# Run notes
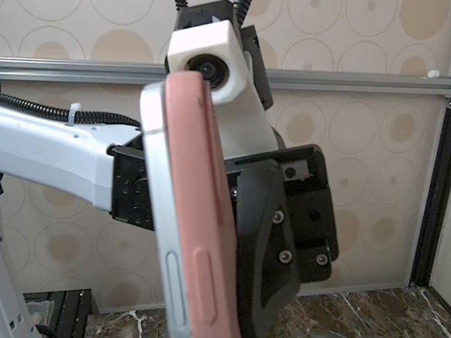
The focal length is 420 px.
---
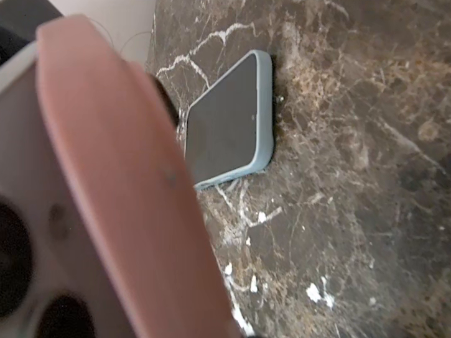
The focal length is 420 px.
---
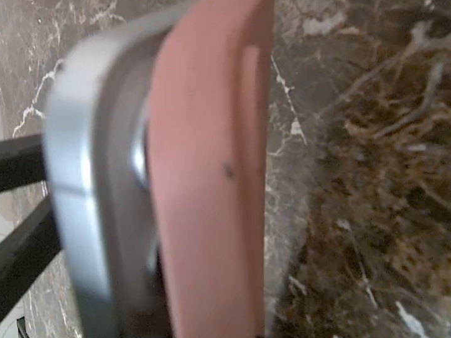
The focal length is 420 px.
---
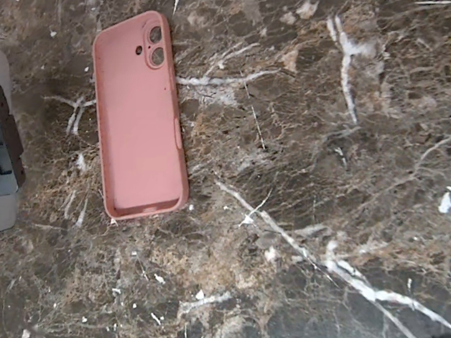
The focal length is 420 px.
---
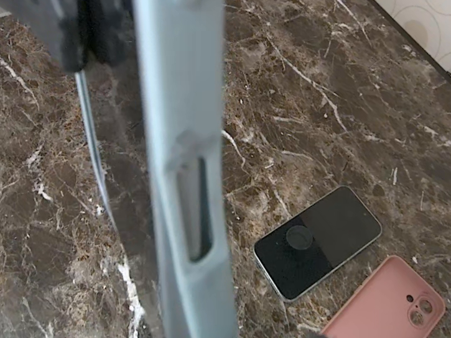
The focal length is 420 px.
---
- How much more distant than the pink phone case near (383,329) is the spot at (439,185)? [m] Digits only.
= 0.095
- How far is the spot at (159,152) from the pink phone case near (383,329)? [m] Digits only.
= 0.454
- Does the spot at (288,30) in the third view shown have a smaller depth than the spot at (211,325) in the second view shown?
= Nope
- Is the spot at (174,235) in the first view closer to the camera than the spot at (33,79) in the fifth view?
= Yep
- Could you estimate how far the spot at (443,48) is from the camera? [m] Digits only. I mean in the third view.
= 0.093
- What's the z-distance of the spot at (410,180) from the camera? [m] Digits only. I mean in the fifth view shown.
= 0.542
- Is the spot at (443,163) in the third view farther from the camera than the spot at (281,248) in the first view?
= Nope
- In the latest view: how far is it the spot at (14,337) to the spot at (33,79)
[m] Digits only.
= 0.311
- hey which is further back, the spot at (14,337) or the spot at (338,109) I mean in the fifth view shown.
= spot at (338,109)
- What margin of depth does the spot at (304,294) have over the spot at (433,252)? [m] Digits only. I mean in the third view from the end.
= 0.041
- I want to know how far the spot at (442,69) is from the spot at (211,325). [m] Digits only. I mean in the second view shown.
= 0.127
